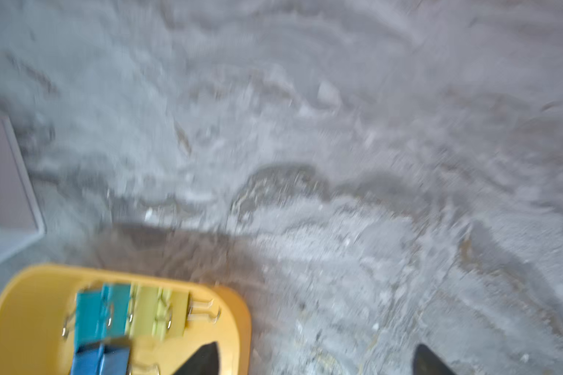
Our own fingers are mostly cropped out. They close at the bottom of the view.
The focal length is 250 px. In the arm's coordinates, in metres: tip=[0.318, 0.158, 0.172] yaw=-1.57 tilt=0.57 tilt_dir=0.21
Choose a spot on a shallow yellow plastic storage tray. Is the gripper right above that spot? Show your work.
Shallow yellow plastic storage tray: at (28, 356)
Where the gripper would land: (338, 283)
Gap right in the image ≈ -0.332 m
Gap up in the image ≈ -0.076 m
Image right, in the arm's axes = (cos(yaw), sin(yaw)) = (cos(-1.57), sin(-1.57)) = (0.001, -1.000)
Image up, in the arm's axes = (-sin(yaw), cos(yaw)) = (1.000, 0.001)
Move = gap right × image right + gap up × image up = -0.332 × (0.001, -1.000) + (-0.076) × (1.000, 0.001) = (-0.076, 0.332) m
Target = tip + move = (0.318, 0.158) + (-0.076, 0.332) = (0.242, 0.490) m
Length of the move = √((-0.076)² + 0.332²) = 0.341 m
Lined up (within 0.02 m)? 0.341 ≥ 0.02, so no
